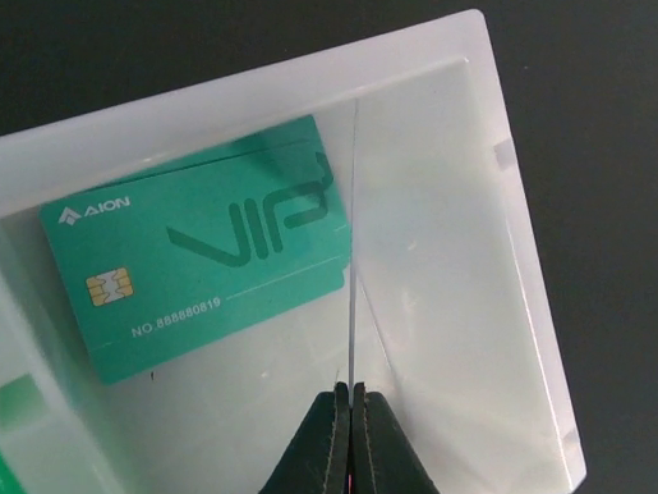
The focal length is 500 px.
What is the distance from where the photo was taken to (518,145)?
9.43 inches

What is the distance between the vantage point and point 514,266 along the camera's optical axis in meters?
0.129

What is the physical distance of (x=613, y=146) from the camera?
0.281 meters

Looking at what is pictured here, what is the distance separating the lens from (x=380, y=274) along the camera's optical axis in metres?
0.181

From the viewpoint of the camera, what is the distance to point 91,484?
0.080 m

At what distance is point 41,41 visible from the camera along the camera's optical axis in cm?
13.9

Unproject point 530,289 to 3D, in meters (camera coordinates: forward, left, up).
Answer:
(0.132, -0.054, -0.011)

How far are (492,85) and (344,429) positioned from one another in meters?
0.087

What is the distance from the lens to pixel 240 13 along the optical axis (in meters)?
0.167

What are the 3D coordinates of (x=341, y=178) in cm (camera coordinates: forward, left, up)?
(17.8, -0.5, 2.4)

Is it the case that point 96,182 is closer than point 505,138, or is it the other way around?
point 96,182

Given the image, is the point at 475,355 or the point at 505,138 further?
the point at 475,355

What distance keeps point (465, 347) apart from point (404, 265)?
0.108ft

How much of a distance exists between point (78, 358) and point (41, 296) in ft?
0.070

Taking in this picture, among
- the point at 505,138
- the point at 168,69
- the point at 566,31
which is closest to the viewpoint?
the point at 505,138

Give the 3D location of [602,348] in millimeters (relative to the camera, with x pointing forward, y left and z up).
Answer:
(289, -162, -60)

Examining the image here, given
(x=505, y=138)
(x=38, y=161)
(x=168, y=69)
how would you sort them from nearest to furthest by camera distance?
1. (x=38, y=161)
2. (x=505, y=138)
3. (x=168, y=69)

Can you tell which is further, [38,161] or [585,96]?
[585,96]

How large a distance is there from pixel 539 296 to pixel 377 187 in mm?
60

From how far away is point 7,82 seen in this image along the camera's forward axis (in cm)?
13.6

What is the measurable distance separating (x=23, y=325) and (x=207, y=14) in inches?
4.78

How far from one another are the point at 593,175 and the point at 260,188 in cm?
20.2

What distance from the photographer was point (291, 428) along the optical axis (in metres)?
0.186
